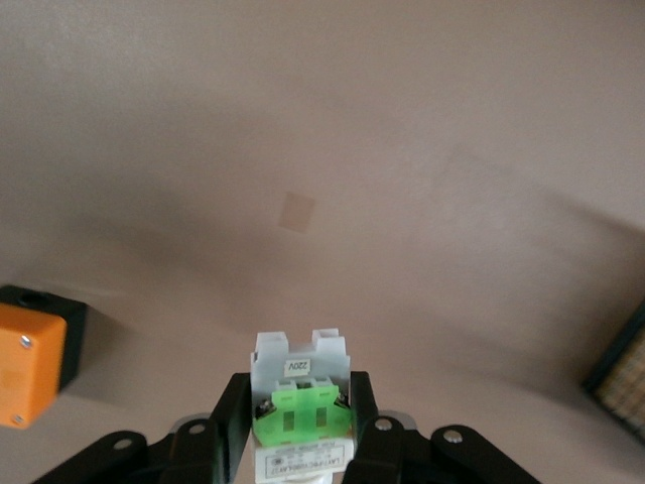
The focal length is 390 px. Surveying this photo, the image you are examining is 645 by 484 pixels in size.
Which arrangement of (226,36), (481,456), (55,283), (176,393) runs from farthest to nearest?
1. (176,393)
2. (55,283)
3. (226,36)
4. (481,456)

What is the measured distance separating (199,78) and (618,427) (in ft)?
1.62

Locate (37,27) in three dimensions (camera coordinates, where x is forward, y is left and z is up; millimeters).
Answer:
(281, 208, 158)

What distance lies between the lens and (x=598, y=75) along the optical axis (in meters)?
0.30

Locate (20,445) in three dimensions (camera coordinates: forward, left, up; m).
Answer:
(0.362, 0.284, -0.185)

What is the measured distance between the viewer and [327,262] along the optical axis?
0.33 meters

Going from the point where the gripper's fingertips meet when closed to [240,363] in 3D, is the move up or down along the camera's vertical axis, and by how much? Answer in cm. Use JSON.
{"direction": "down", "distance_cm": 4.3}

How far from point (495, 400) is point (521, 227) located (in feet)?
0.55

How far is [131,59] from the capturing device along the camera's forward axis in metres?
0.29

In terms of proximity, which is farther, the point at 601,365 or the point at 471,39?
the point at 601,365

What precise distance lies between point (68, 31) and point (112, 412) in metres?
0.32

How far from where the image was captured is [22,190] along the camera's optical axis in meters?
0.31

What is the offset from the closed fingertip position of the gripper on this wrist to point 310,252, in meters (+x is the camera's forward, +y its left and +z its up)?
(0.163, 0.002, 0.057)

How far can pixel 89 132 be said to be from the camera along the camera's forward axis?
29.9cm

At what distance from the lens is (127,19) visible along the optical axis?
0.923 ft

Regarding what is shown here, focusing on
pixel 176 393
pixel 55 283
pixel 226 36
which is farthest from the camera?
pixel 176 393

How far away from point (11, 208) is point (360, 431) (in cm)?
33.6

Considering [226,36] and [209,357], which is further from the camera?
[209,357]

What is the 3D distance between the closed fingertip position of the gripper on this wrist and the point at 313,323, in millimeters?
178

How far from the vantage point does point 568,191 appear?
0.32 m

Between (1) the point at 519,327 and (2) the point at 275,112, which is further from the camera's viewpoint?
(1) the point at 519,327

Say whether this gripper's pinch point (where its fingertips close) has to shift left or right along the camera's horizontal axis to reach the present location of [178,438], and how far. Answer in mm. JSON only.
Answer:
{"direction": "left", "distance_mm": 32}

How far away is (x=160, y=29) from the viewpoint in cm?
28.4

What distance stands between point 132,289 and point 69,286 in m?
0.05

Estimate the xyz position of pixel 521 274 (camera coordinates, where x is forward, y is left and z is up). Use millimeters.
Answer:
(339, -171, -25)

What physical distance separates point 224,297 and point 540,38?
0.32m

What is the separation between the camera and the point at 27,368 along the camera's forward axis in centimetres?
27.7
